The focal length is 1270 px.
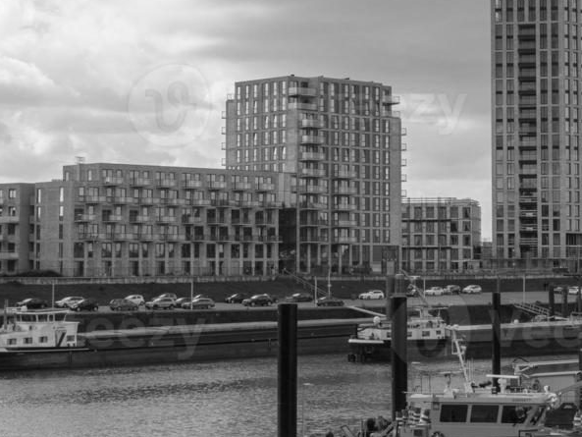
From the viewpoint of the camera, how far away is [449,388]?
5329 cm

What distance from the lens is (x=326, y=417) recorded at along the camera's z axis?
245ft

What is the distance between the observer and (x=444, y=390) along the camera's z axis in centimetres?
5492

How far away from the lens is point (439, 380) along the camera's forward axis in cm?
7910

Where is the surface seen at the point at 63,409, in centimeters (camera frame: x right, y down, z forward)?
(-1413, 1192, 8226)

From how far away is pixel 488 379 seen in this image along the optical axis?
54391 mm

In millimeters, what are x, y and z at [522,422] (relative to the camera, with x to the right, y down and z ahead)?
(9508, 8381, 51959)

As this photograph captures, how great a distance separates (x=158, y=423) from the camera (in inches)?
2949

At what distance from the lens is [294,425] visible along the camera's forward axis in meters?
51.9

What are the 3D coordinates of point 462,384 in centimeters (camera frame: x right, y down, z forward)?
(785, 757, 5793)

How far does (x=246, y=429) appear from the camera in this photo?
71742 mm

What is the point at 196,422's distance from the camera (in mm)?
75005
